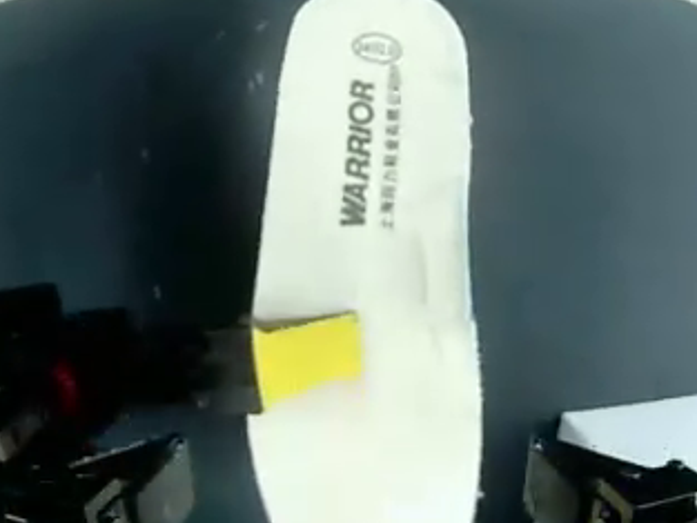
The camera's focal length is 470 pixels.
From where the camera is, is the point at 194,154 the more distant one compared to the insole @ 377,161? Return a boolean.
true
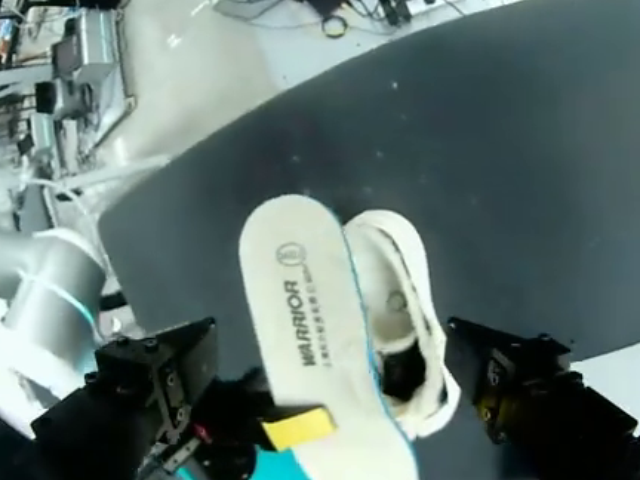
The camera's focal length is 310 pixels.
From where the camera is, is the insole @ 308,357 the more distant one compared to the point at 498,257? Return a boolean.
false
